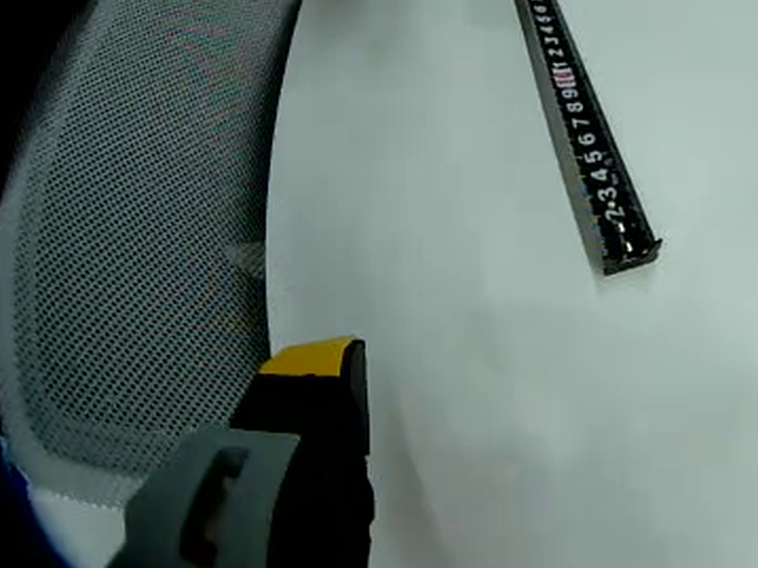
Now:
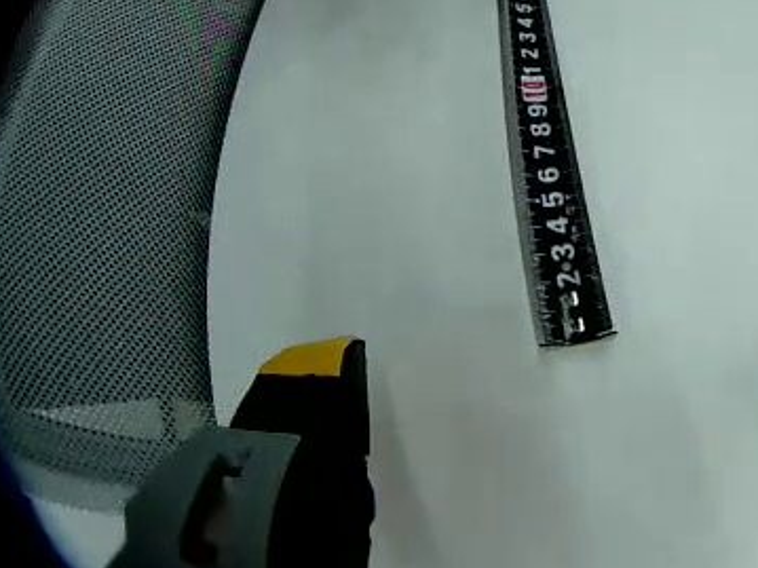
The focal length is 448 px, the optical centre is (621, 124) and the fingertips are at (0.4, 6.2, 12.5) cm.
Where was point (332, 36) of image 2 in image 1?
[357, 64]
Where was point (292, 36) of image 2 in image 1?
[320, 65]
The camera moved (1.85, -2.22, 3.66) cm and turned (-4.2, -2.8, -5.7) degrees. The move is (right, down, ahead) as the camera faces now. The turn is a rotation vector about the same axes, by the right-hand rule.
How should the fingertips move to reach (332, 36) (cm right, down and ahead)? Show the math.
Match in image 1: (357, 64)
Lens distortion: too large to triangulate
Depth ≈ 20.7 cm
Right of the camera ≈ -16.0 cm
Down from the camera ≈ -4.9 cm
Offset = (right, down, depth) - fingertips = (-16.0, -4.9, 20.7) - (0.4, 6.2, 12.5) = (-16.4, -11.1, 8.2) cm
Between the fingers? no
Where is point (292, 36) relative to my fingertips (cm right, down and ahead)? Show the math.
Match in image 1: (320, 65)
Lens distortion: too large to triangulate
Depth ≈ 20.9 cm
Right of the camera ≈ -19.5 cm
Down from the camera ≈ -5.2 cm
Offset = (right, down, depth) - fingertips = (-19.5, -5.2, 20.9) - (0.4, 6.2, 12.5) = (-19.9, -11.4, 8.4) cm
Between the fingers? no
